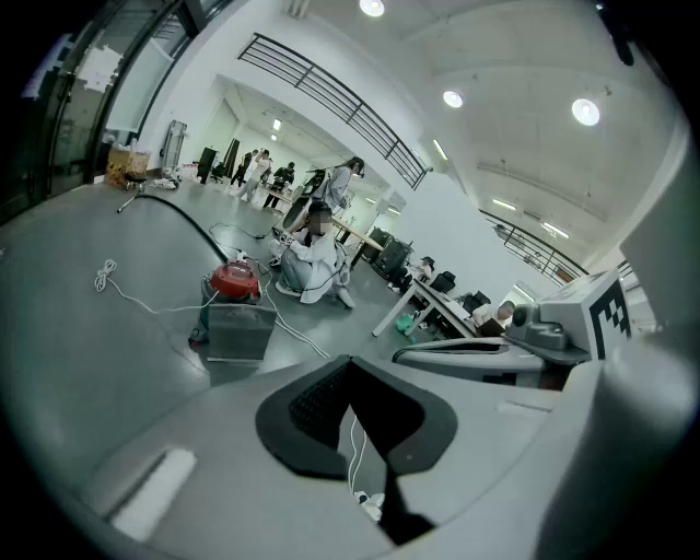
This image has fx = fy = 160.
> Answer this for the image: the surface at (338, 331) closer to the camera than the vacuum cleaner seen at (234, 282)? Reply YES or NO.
NO
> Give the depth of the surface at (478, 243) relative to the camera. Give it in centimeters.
347.3 cm
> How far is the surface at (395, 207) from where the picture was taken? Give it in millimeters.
5385 mm
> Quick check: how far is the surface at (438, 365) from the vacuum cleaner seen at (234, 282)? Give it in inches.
30.2 in
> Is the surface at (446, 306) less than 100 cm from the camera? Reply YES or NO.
NO
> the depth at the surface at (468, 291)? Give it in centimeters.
345.9 cm
